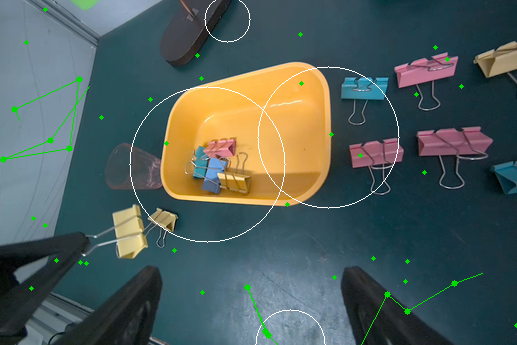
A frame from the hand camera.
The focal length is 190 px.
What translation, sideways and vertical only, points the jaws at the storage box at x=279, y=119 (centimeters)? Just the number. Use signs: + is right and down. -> 4.8, -1.6
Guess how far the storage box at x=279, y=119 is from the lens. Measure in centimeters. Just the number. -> 30.3
